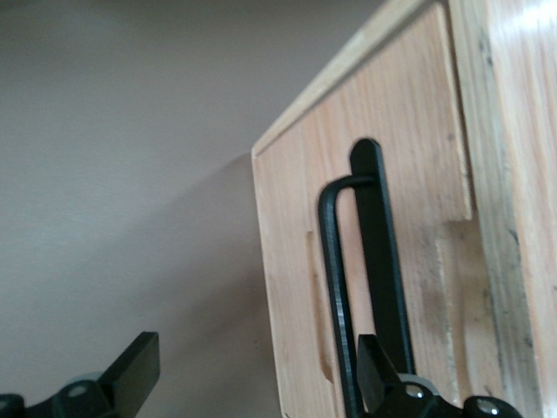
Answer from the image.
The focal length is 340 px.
As for the surface at (307,189) and the handle at (333,270), the farther away is the surface at (307,189).
In camera coordinates, the surface at (37,374) has a depth of 0.338 meters.
The surface at (48,25) sits 0.361 meters from the camera.
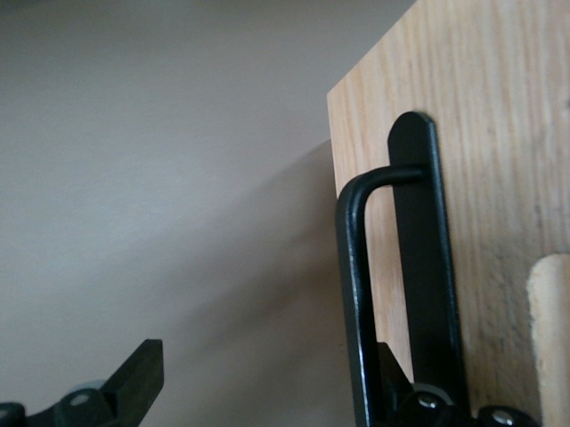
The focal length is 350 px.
As for the surface at (200,17) and the long thin black bar handle at (352,293), the farther away is the surface at (200,17).
In camera coordinates, the surface at (236,65) has a depth of 0.364 meters.
The surface at (502,258) sits 0.112 meters from the camera.
